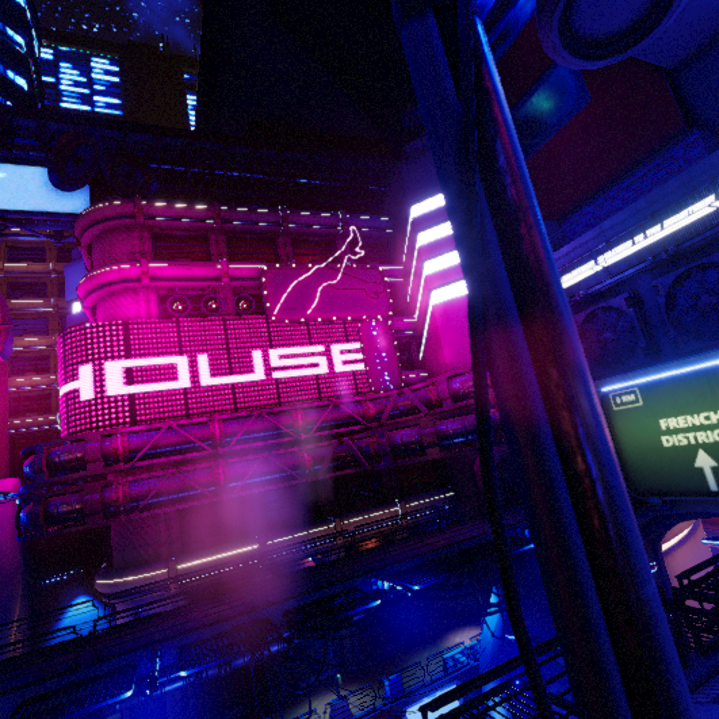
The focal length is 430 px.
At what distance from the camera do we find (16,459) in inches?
1527

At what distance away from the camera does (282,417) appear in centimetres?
2739

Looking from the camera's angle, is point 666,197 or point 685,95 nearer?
point 666,197

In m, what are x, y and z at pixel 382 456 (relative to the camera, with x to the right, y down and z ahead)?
(1.31, 5.47, 24.25)

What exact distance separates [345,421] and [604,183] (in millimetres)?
25354

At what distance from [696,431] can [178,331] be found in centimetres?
2801

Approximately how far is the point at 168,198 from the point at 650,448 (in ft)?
132

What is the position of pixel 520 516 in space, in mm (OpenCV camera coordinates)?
(8460, 8234, 22540)

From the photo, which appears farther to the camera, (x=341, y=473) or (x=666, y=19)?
(x=341, y=473)

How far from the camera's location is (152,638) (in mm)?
15038

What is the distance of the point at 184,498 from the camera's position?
25333mm

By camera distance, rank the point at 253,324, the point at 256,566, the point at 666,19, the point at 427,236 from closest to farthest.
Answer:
the point at 666,19, the point at 256,566, the point at 253,324, the point at 427,236

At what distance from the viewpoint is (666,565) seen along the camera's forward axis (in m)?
27.0

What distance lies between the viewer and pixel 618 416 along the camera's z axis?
853 inches

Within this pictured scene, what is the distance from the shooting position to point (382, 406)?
30151mm

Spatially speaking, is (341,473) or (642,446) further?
(341,473)

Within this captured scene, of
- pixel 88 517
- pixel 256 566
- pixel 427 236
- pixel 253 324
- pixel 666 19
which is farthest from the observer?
pixel 427 236

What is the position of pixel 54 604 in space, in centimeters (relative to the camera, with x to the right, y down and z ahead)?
(-2313, 1864, 3319)

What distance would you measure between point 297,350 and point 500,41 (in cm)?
3435

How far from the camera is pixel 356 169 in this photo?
4495cm

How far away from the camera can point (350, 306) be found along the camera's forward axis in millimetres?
32940

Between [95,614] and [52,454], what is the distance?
18772 mm

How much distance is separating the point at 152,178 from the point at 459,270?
2370 cm
